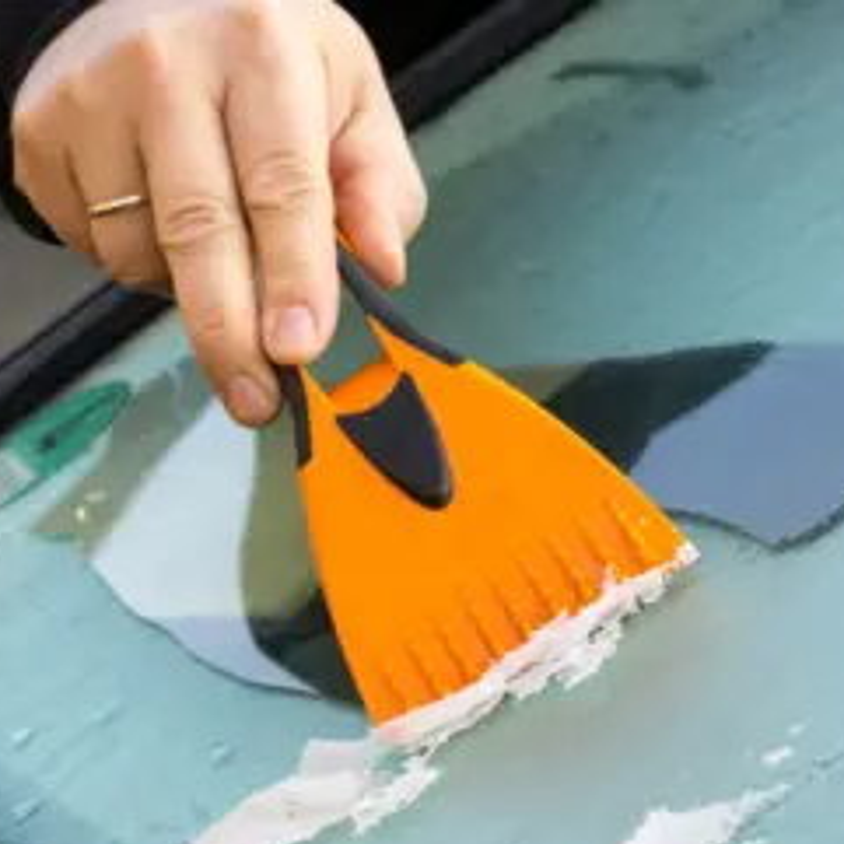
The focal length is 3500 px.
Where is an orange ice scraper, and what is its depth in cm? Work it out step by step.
Pixel: (453, 513)
Edges: (337, 253), (534, 632)
Size in pixels = √((534 − 337)² + (632 − 253)²) = 427 px
Physical size ≈ 11.1 cm
Distance = focal length × physical size / size in pixels = 3500 × 11.1 / 427 = 91.0 cm
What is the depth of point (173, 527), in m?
1.008
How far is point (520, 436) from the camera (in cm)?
92.2
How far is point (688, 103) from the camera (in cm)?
105.6
